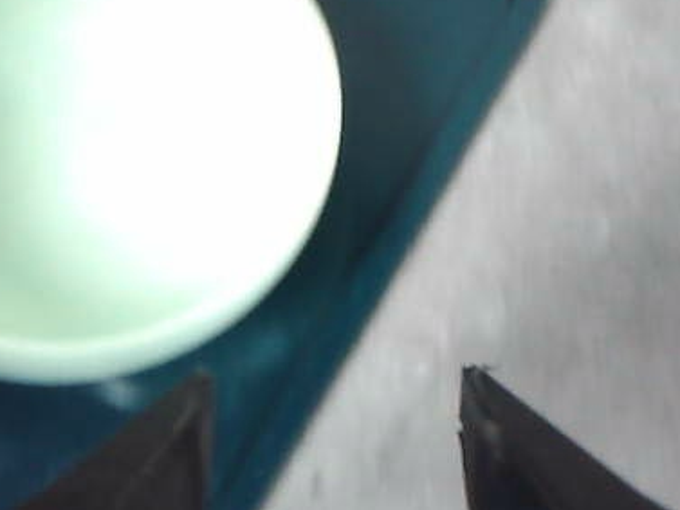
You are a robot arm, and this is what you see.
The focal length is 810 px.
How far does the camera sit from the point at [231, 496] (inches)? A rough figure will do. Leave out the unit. 9
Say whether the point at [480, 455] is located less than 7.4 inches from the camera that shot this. yes
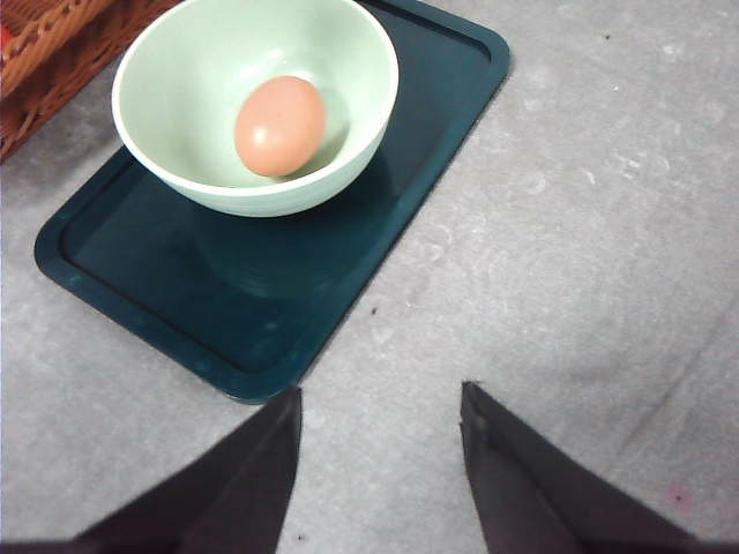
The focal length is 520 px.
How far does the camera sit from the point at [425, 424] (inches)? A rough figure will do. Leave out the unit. 10
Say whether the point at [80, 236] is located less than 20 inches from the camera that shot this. yes
